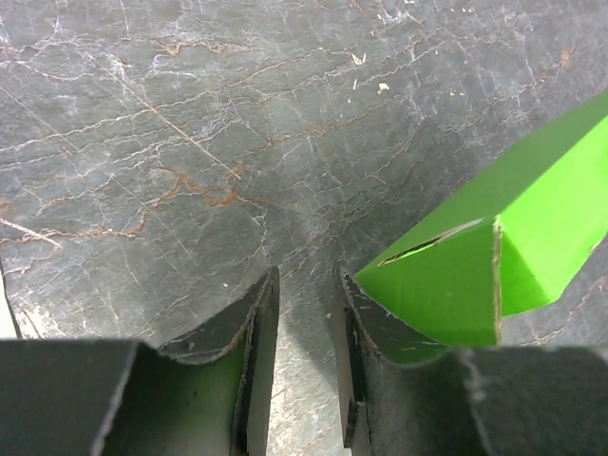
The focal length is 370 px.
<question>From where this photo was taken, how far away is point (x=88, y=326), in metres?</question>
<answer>0.163 metres</answer>
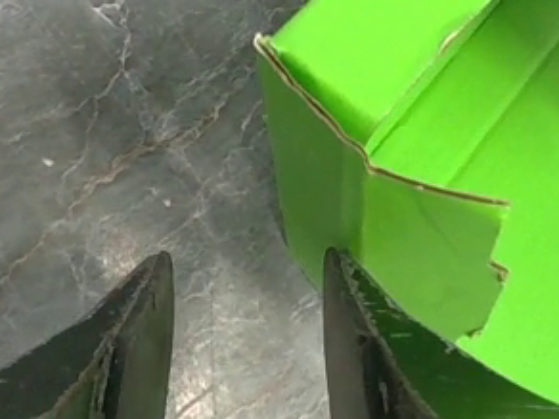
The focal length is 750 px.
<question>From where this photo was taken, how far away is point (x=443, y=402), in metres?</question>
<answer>0.082 metres</answer>
